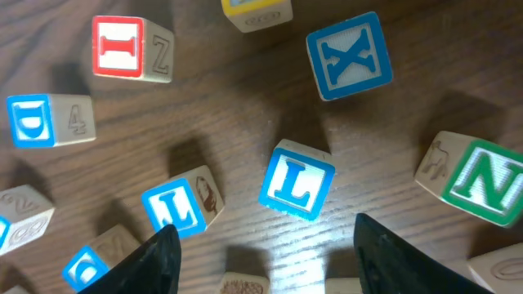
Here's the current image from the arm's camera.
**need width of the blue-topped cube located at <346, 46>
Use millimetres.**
About 31 millimetres.

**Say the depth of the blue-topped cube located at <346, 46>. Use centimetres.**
That's 11.2 centimetres.

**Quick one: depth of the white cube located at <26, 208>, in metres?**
Roughly 0.180 metres from the viewpoint.

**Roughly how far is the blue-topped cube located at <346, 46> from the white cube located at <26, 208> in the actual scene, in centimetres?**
That's roughly 22.4 centimetres.

